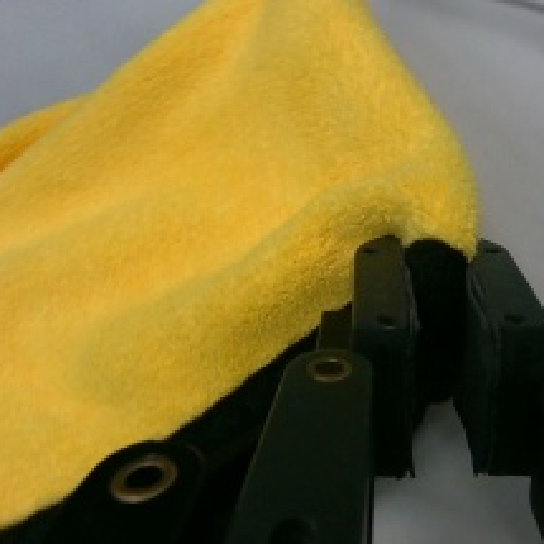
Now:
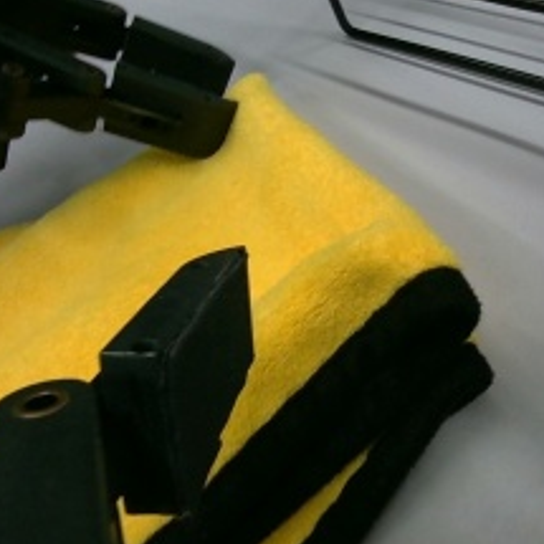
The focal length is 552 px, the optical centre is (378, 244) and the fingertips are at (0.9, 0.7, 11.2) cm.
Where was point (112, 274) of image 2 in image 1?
[149, 176]
